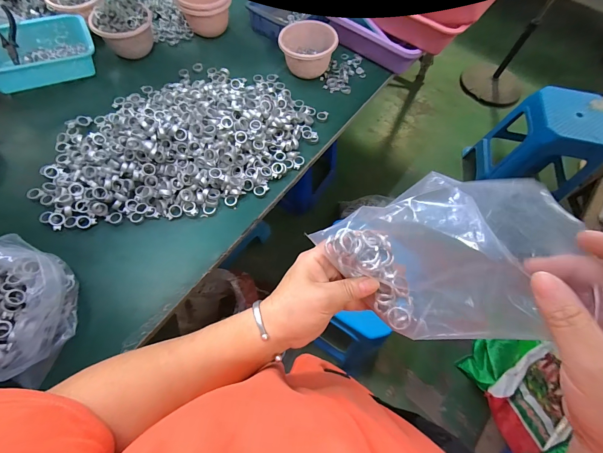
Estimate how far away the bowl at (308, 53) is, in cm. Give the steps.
Endpoints: (277, 41), (338, 41)
Physical size ≈ 16.5 cm
Size in the image = 338 - 277 = 61 px
Focal length ≈ 300 px
Distance = focal length * physical size / size in the image = 300 * 16.5 / 61 = 81.1 cm
